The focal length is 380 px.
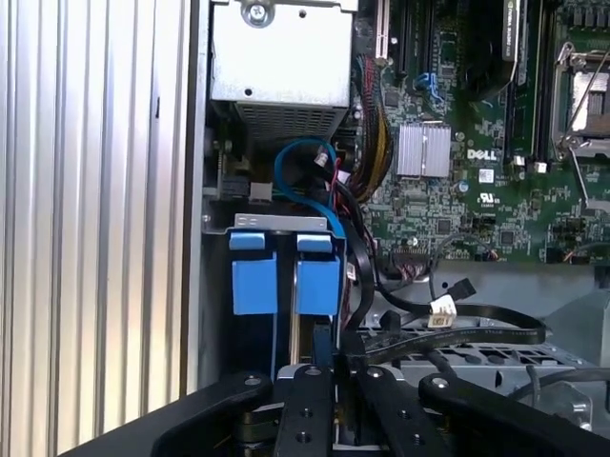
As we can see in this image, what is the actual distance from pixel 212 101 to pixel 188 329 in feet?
0.338

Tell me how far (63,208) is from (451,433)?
343 mm

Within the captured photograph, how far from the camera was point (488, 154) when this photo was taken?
1.052 feet

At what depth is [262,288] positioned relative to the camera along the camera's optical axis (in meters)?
0.181

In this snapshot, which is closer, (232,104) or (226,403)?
(226,403)

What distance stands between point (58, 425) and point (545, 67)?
526 mm

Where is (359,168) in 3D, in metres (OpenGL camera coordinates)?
(0.037, 0.044, -0.254)

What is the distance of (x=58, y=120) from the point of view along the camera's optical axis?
0.321 metres

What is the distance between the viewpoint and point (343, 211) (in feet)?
0.825

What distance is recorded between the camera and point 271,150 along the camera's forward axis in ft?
0.867

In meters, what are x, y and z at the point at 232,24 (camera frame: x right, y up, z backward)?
(-0.033, 0.092, -0.165)

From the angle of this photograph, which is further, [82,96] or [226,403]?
[82,96]

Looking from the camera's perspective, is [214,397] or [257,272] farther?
[257,272]

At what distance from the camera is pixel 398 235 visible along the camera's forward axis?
32.0cm

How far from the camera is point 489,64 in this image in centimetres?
26.1

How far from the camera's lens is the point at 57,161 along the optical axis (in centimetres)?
32.2

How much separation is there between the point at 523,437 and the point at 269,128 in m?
0.180
